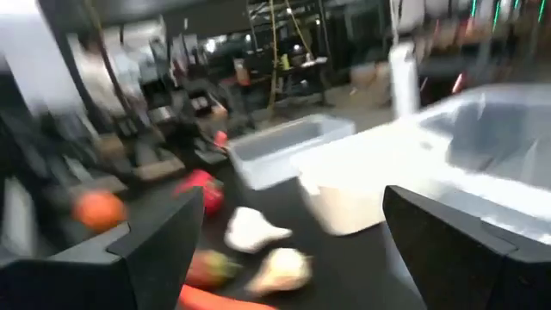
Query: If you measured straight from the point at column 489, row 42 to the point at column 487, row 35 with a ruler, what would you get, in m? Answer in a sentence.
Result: Taking depth into account, the point at column 489, row 42 and the point at column 487, row 35 are 0.060 meters apart.
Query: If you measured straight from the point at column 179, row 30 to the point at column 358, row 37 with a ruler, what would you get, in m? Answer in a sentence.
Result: Taking depth into account, the point at column 179, row 30 and the point at column 358, row 37 are 2.230 meters apart.
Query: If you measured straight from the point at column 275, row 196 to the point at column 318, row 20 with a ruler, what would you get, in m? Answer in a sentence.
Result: Taking depth into account, the point at column 275, row 196 and the point at column 318, row 20 are 3.518 meters apart.
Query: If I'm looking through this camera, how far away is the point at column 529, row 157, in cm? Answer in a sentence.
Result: The depth of the point at column 529, row 157 is 27.7 centimeters.
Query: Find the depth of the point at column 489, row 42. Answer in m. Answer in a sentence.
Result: The point at column 489, row 42 is at a depth of 2.349 meters.
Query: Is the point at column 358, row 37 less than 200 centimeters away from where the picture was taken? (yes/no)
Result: no
